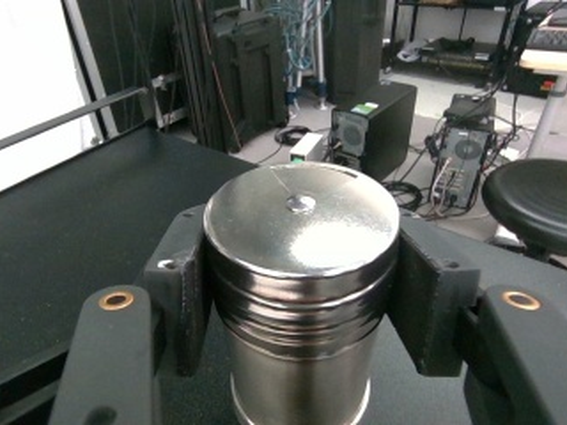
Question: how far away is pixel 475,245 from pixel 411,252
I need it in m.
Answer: 0.124 metres.

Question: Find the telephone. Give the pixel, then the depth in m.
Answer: This photo doesn't show any telephone.

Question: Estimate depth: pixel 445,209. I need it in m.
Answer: 1.539 metres.

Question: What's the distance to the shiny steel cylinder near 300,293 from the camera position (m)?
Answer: 0.061 metres.

